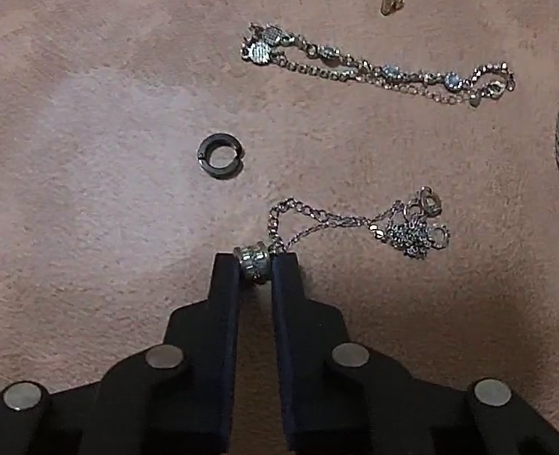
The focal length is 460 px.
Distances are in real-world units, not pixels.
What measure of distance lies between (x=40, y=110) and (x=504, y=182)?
16.2 centimetres

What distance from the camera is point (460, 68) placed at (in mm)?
149

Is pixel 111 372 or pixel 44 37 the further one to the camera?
pixel 44 37

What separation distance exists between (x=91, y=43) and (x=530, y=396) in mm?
199

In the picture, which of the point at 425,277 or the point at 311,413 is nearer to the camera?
the point at 311,413

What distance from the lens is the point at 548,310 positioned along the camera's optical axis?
0.142m

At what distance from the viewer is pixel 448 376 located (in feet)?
0.450

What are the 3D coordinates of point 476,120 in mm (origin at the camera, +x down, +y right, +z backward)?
(-35, 69, -147)

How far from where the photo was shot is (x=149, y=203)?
0.137 m

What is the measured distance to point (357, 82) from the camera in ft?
0.478

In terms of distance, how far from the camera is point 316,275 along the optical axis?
0.138 m

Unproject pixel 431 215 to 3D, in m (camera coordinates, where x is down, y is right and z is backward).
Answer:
(-0.003, 0.049, -0.143)

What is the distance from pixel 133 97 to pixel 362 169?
0.077 metres

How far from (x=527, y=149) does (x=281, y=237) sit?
9.4 cm

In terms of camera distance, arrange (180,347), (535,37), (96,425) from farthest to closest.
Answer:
(535,37) → (180,347) → (96,425)

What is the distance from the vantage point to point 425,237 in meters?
0.142

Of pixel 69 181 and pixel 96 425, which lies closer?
pixel 96 425

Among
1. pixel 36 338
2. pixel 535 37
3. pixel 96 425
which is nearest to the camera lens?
pixel 96 425

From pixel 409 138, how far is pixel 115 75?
0.101 metres

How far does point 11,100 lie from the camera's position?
138 mm

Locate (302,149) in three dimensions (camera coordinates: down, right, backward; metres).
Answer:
(-0.024, 0.007, -0.142)

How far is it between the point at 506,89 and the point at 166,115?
0.122 m

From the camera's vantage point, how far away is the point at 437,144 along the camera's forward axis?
14.5 cm
